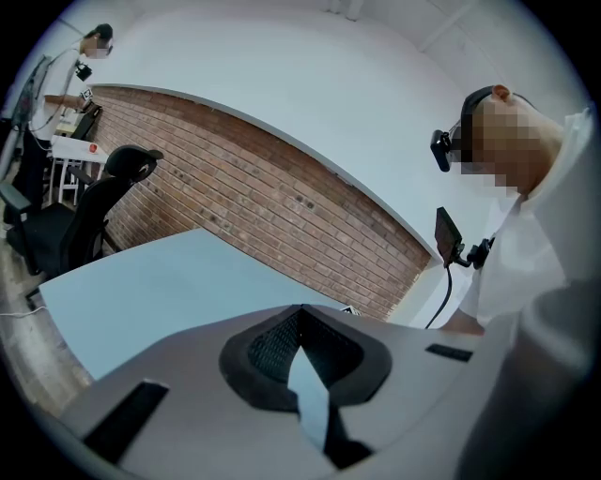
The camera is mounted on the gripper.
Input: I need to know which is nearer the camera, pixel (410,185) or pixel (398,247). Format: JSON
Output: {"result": "pixel (410,185)"}
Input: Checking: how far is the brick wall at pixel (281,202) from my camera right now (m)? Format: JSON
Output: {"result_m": 0.770}
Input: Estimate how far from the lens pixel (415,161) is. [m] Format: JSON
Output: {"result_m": 0.624}
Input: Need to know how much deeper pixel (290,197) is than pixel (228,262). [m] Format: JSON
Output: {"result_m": 0.138}
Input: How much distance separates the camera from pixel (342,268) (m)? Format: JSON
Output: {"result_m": 0.872}
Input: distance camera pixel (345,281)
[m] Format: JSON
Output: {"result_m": 0.893}
